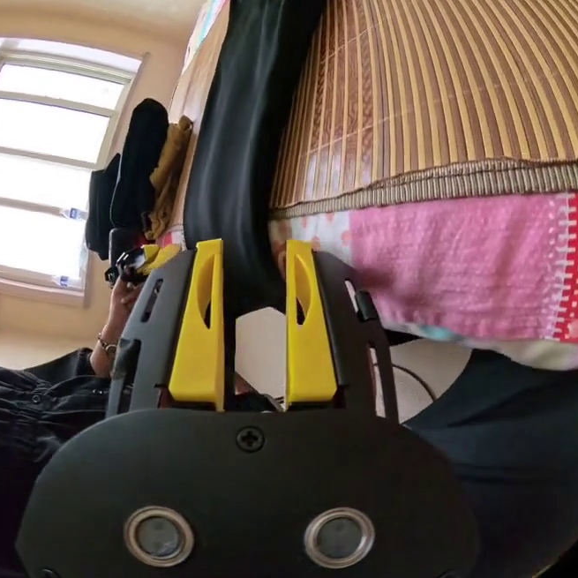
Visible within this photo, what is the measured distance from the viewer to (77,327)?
4.081 feet

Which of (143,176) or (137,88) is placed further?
(137,88)

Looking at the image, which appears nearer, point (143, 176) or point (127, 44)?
point (143, 176)

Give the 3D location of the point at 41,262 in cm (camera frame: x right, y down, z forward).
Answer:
(-158.4, -10.4, 106.7)

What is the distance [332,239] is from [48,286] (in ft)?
6.064

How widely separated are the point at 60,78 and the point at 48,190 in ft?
2.837

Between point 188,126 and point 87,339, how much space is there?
62.07 inches

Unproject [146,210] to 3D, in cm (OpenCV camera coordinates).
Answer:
(-33.0, -17.6, 48.8)

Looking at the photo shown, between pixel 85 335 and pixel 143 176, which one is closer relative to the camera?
pixel 143 176

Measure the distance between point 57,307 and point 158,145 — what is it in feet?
4.711

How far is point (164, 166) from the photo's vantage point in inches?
18.11

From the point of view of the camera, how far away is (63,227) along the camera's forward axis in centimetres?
112.1

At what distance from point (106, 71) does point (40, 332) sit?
1.877 m

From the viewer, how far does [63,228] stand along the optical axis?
112.2cm

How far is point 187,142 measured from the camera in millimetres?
473

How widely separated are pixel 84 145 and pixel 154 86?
0.625 metres

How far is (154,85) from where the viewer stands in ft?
3.531

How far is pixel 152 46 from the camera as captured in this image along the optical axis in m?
0.953

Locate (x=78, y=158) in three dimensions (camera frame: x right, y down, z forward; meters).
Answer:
(-1.348, -0.810, 1.063)

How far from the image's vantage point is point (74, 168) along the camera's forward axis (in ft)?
3.477

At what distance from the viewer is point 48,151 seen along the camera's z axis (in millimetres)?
917
